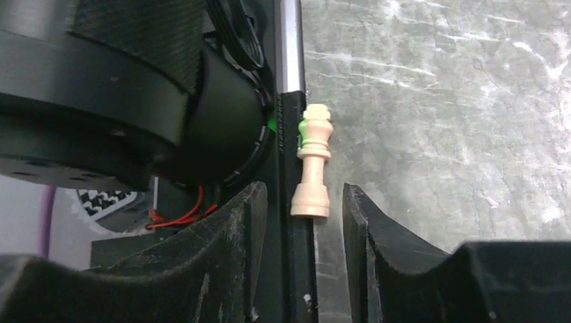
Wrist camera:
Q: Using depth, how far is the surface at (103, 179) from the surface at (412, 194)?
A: 12.7 cm
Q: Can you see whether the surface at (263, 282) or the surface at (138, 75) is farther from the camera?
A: The surface at (263, 282)
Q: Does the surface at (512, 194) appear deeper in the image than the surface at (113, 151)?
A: Yes
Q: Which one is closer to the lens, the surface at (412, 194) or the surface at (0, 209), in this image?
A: The surface at (412, 194)
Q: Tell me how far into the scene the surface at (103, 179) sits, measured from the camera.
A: 9.8 cm
